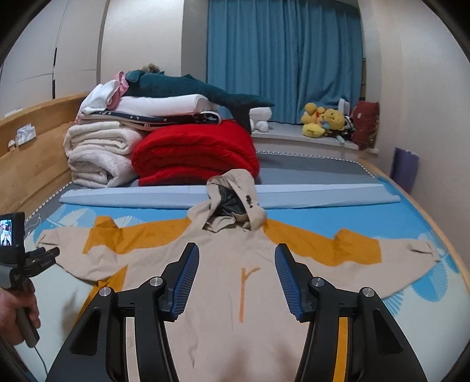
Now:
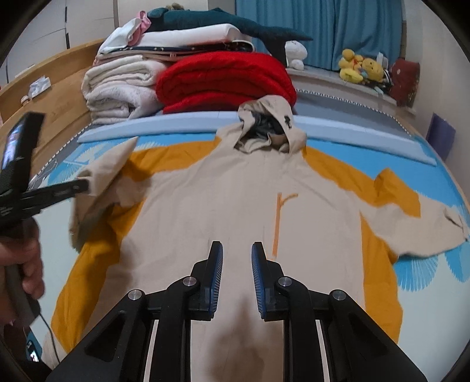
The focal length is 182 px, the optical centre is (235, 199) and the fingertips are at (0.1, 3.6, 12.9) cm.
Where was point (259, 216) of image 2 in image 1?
[227, 290]
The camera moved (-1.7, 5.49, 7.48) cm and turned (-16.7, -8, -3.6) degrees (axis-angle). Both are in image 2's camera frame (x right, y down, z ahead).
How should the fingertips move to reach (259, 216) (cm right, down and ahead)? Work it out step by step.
Same point in image 1: (227, 290)
Lens distortion: too large to triangulate
Depth ≈ 31.9 cm
Right of the camera = (x - centre x) · depth / focal length = (259 - 235) · 31.9 / 182 = 4.2 cm
Down from the camera = (y - centre y) · depth / focal length = (216 - 199) · 31.9 / 182 = 3.0 cm
From the fingertips = (right, down, depth) - fingertips = (4.2, 3.0, 31.9) - (0.1, 3.6, 12.9) = (4.1, -0.6, 19.0) cm
Between the fingers? no
